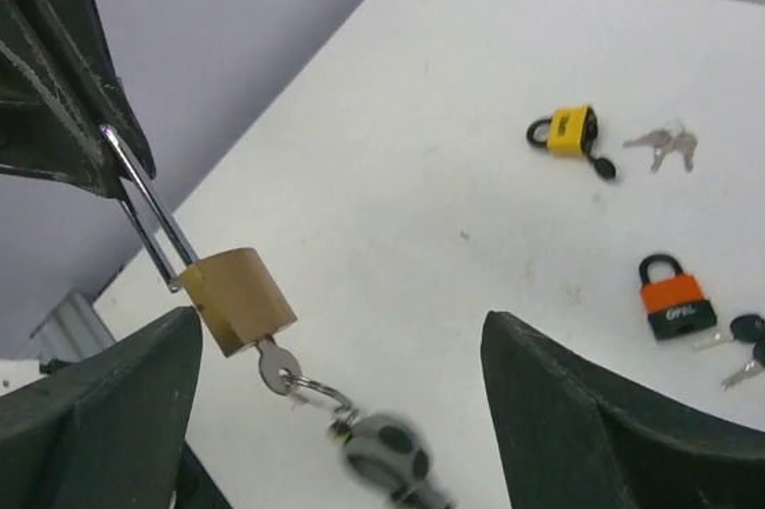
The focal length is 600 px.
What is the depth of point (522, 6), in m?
0.726
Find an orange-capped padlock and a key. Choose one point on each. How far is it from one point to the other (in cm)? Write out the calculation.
Orange-capped padlock: pixel (680, 309), depth: about 45.5 cm
Key: pixel (749, 331), depth: about 44.3 cm
Offset across the image: about 4.8 cm
Depth offset = 45.5 - 44.3 = 1.2 cm
Total distance = sqrt(offset across the image^2 + depth offset^2) = sqrt(4.8^2 + 1.2^2) = 4.9 cm
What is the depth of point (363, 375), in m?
0.576
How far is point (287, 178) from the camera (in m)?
0.762
